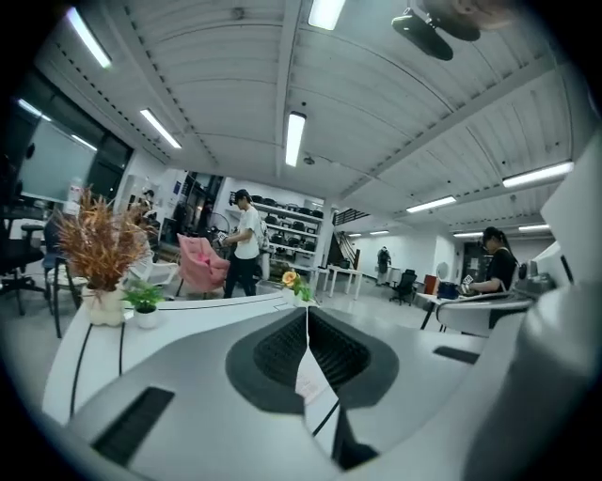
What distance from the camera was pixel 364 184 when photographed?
298.7 centimetres

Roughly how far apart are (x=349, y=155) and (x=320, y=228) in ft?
6.51

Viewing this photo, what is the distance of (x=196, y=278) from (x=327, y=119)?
2858 millimetres

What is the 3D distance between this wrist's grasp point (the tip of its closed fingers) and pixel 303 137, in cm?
272.7

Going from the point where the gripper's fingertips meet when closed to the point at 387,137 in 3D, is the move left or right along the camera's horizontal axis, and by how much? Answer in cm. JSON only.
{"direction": "right", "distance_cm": 125.1}

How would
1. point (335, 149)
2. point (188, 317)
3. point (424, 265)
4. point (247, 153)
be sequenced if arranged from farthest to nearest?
point (424, 265)
point (247, 153)
point (335, 149)
point (188, 317)

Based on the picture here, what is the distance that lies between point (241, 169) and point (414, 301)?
652.9cm

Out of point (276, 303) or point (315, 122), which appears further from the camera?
point (315, 122)

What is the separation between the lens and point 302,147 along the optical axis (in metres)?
2.42

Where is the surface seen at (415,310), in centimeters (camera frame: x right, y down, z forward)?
(309.7, 197.8, 312.1)

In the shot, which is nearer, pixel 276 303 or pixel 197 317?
pixel 197 317

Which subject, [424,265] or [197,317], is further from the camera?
[424,265]

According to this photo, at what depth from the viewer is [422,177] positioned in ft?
7.29

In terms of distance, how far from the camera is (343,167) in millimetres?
2782

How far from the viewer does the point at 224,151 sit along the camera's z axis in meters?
2.78

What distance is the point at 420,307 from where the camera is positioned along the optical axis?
3.34 metres

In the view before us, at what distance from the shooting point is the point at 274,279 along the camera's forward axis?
3022mm

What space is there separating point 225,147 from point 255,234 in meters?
2.50

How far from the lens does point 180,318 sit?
0.28 m

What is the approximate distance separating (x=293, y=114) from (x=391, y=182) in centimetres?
251.3

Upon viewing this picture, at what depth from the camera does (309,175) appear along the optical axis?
3366mm

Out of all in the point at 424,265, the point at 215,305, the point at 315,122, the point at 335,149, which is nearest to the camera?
the point at 215,305

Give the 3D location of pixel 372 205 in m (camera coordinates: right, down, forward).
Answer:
(2.147, -1.097, 4.180)

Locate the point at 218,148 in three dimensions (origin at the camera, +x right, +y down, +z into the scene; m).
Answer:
(-1.980, -2.116, 2.671)

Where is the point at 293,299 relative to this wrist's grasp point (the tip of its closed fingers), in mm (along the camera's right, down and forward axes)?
(-55, 200, 466)

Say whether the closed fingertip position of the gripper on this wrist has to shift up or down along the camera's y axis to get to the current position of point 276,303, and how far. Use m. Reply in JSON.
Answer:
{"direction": "down", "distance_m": 0.218}

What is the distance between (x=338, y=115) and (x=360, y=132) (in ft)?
1.51
